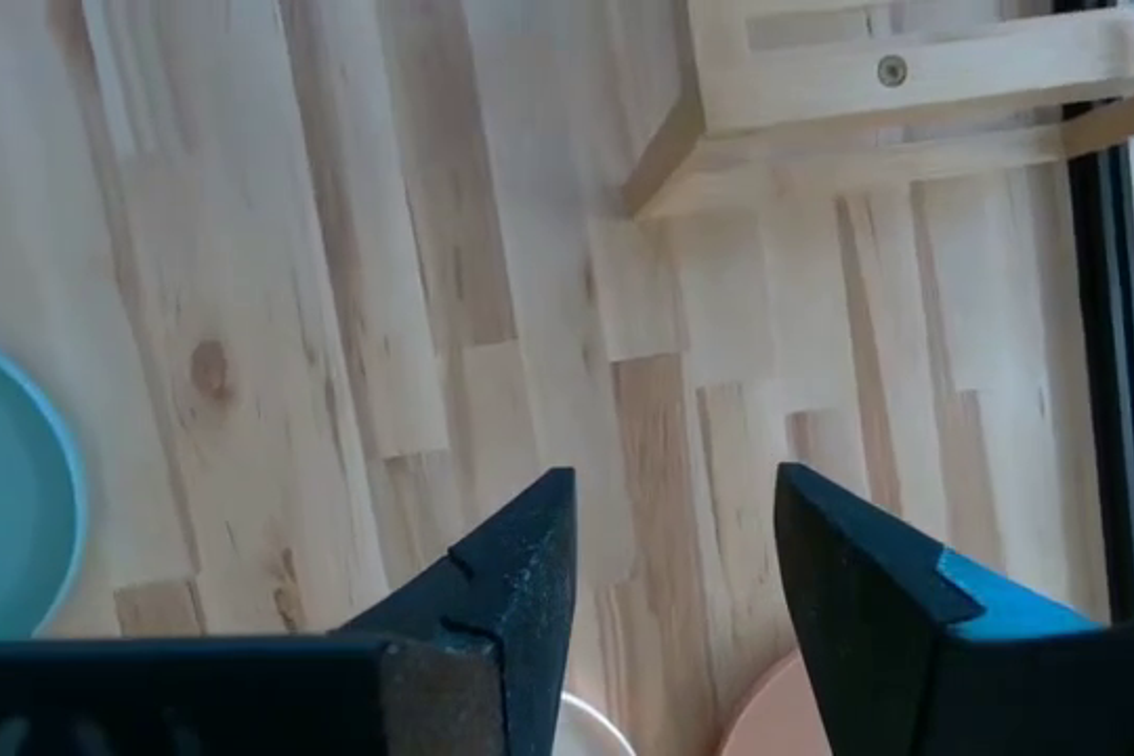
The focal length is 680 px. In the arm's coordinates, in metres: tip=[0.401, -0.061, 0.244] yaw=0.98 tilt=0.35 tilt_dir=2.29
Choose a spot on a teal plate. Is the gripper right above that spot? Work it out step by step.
Teal plate: pixel (7, 475)
Where the gripper would land: (591, 402)
Gap right in the picture: about -0.284 m
Gap up in the picture: about -0.035 m
Picture right, in the arm's axes = (cos(yaw), sin(yaw)) = (cos(0.98), sin(0.98)) = (0.557, 0.830)
Picture up, in the arm's axes = (-sin(yaw), cos(yaw)) = (-0.830, 0.557)
Move = gap right * picture right + gap up * picture up = -0.284 * (0.557, 0.830) + (-0.035) * (-0.830, 0.557) = (-0.129, -0.255) m
Target = tip + move = (0.401, -0.061) + (-0.129, -0.255) = (0.272, -0.316) m
Distance to move = sqrt((-0.129)^2 + (-0.255)^2) = 0.286 m
Lined up (within 0.02 m)? 0.286 >= 0.02, so no
